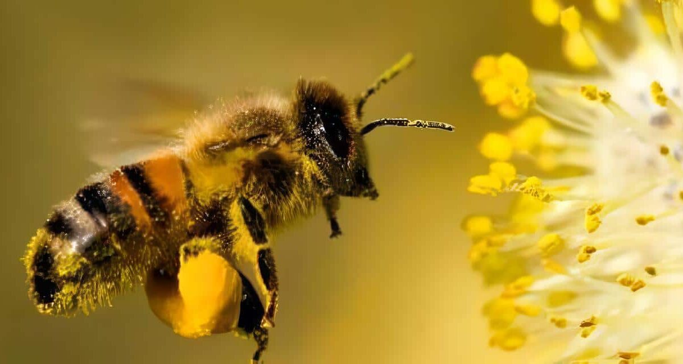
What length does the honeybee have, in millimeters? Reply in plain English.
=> The length of the honeybee is about 16 millimeters.
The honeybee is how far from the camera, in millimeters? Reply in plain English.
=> In camera coordinates, the honeybee has a depth of 48 millimeters.
